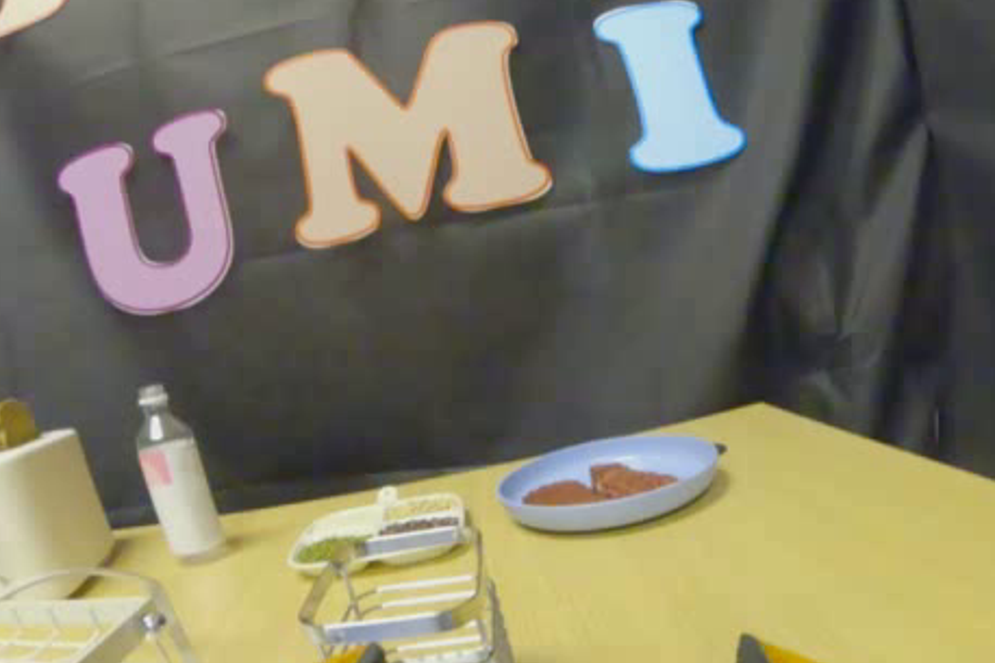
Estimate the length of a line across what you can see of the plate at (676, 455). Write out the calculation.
Physical size: about 18.8 cm
Opposite edges: (501, 501), (715, 466)
Size in the image = sqrt((715 - 501)^2 + (501 - 466)^2) = 217 px
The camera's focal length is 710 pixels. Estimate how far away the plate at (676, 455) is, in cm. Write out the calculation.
Distance from the camera = focal length * physical size / size in the image = 710 * 18.8 / 217 = 61.5 cm
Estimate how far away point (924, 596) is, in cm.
32.7
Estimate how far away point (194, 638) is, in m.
0.42
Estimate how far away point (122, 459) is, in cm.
92.1
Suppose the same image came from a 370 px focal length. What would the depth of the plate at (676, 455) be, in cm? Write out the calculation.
Distance from the camera = focal length * physical size / size in the image = 370 * 18.8 / 217 = 32.1 cm
